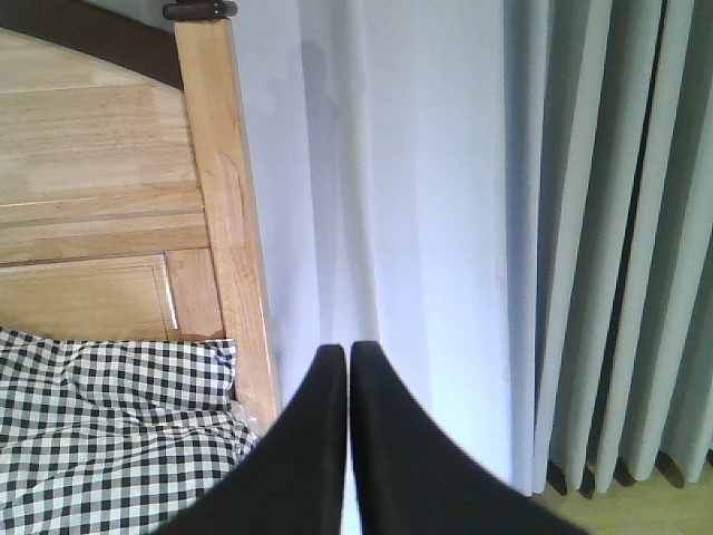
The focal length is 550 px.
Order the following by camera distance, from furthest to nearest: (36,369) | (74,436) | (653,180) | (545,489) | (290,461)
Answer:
(545,489) → (653,180) → (36,369) → (74,436) → (290,461)

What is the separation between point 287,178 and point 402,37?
271mm

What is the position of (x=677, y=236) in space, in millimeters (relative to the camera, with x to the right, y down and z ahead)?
(615, -12, 1035)

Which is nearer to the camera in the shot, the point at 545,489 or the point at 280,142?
the point at 280,142

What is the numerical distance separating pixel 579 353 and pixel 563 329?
9.4 centimetres

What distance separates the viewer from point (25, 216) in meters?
0.739

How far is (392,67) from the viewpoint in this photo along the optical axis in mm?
805

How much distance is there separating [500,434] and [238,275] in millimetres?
556

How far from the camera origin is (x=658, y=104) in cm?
91.4

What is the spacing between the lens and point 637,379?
3.865 ft

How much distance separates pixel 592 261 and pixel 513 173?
26.1cm

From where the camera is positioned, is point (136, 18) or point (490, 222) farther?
point (490, 222)

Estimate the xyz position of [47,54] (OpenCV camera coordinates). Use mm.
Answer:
(-364, -231, 681)

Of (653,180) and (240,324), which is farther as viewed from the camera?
(653,180)

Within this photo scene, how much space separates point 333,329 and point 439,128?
0.370m

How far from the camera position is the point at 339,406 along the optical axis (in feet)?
0.299

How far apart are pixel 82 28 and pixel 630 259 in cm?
94.7

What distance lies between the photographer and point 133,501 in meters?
0.598

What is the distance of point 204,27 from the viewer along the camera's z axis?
65.4 cm

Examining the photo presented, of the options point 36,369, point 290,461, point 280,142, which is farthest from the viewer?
point 280,142

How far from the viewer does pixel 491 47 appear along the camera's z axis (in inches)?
31.95

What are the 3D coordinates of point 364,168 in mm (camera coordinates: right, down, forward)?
(29, -108, 800)

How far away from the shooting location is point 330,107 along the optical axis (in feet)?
2.752
